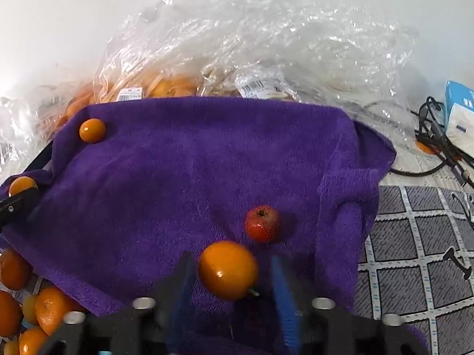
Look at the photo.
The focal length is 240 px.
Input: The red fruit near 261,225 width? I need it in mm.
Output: 21 millimetres
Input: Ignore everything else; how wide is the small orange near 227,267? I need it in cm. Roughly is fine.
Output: 3 centimetres
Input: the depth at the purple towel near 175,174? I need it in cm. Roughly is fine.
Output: 20 centimetres
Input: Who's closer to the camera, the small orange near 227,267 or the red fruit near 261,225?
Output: The small orange
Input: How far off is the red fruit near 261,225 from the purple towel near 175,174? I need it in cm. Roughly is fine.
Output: 10 centimetres
